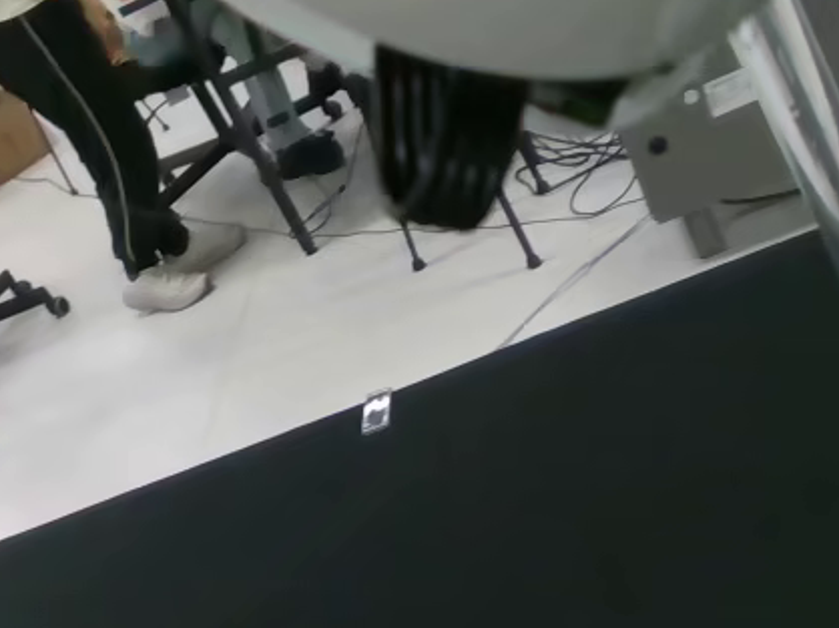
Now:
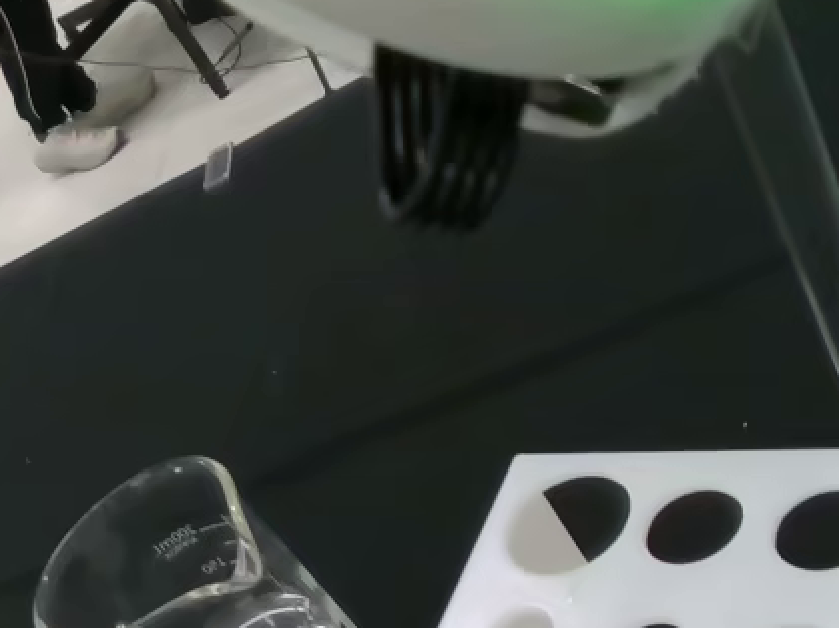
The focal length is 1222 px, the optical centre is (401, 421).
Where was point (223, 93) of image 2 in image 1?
[311, 249]
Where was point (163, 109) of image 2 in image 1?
[251, 258]
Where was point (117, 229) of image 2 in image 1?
[273, 461]
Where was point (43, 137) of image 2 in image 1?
[134, 276]
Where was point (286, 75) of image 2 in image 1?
[375, 240]
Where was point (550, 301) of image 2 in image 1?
out of view
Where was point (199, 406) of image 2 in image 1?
out of view
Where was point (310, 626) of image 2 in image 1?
out of view
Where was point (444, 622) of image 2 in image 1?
out of view
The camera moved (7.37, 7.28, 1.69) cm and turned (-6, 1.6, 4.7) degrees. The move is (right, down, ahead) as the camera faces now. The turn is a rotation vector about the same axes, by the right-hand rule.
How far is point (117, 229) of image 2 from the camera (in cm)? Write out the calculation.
Same point in image 1: (273, 461)
Lens distortion: small
Corrected for the turn = (273, 461) rotated by (6, -1.6, -4.7) degrees = (237, 345)
Disparity in x = 237 - 117 = 120 px
Pixels from centre = 237 - 401 = -164 px
Depth = (focal length × move right - pixels from centre × move ahead) / disparity = (1222 × 7.37 - (-164) × 1.69) / 120 = (9006.14 - (-277.16)) / 120 = 9283.3 / 120 = 77.4 cm
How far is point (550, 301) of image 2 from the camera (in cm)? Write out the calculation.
Same point in image 1: out of view, so can't triangulate
Estimated depth ≈ 50.2 cm
